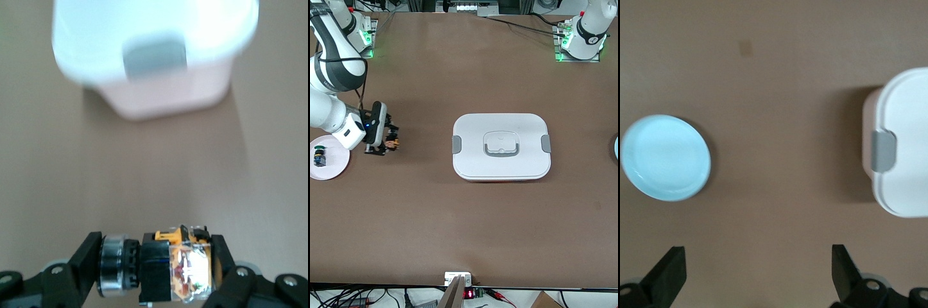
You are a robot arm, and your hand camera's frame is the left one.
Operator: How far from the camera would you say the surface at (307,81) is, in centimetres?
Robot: Roughly 38.3cm
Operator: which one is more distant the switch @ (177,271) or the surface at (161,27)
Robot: The surface at (161,27)
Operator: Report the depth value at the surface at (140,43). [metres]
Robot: Roughly 0.273m
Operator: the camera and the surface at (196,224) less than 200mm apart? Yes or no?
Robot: No
